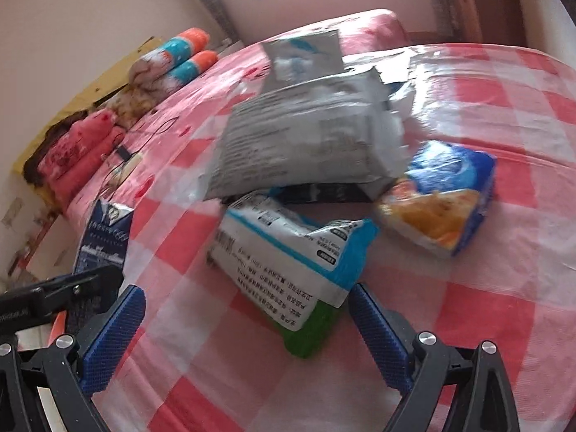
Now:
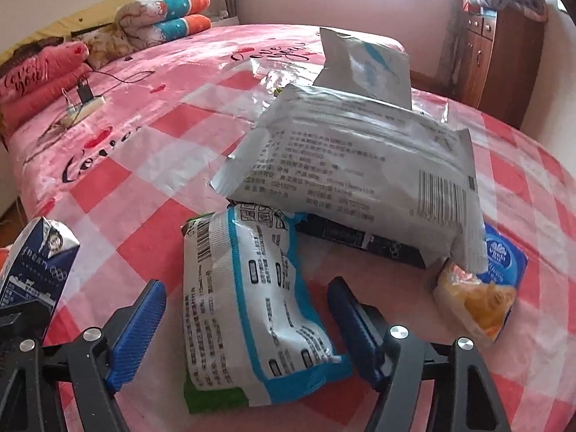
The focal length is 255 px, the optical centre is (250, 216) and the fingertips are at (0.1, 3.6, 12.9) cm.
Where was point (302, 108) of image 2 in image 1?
[235, 121]
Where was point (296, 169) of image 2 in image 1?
[233, 164]
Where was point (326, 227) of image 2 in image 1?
[296, 193]
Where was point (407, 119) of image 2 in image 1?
[310, 88]
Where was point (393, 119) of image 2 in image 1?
[300, 94]
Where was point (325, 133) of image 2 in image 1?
[248, 131]
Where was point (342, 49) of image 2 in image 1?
[271, 55]
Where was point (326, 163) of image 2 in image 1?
[250, 151]
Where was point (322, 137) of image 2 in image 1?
[247, 135]
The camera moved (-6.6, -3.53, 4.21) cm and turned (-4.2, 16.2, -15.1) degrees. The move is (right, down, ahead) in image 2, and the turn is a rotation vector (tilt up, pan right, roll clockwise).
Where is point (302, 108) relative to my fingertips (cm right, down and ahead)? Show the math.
In image 1: (235, 121)
Lens distortion: small
Without the rotation = (235, 121) rotated by (4.2, -16.2, 15.1) degrees = (189, 84)
Parallax in x = 189 - 302 = -113 px
Pixels from centre = 189 - 250 = -61 px
Depth = (focal length * move right - pixels from centre * move ahead) / parallax = (255 * (-6.6) - (-61) * 4.21) / (-113) = (-1683 - (-256.81)) / (-113) = -1426.19 / (-113) = 12.6 cm
Right of the camera: about 2.8 cm
Down from the camera: about -5.8 cm
Offset = (right, down, depth) - fingertips = (2.8, -5.8, 12.6) - (0.1, 3.6, 12.9) = (2.7, -9.4, -0.3) cm
Is that point where the fingertips would close? no
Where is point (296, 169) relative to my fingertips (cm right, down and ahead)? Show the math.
In image 1: (233, 164)
Lens distortion: small
Without the rotation = (233, 164) rotated by (4.2, -16.2, 15.1) degrees = (175, 128)
Parallax in x = 175 - 296 = -121 px
Pixels from centre = 175 - 250 = -75 px
Depth = (focal length * move right - pixels from centre * move ahead) / parallax = (255 * (-6.6) - (-75) * 4.21) / (-121) = (-1683 - (-315.75)) / (-121) = -1367.25 / (-121) = 11.3 cm
Right of the camera = (x - centre x) * depth / focal length = (296 - 250) * 11.3 / 255 = 2.0 cm
Down from the camera = (y - centre y) * depth / focal length = (169 - 216) * 11.3 / 255 = -2.1 cm
Offset = (right, down, depth) - fingertips = (2.0, -2.1, 11.3) - (0.1, 3.6, 12.9) = (1.9, -5.7, -1.6) cm
Is that point where the fingertips would close? no
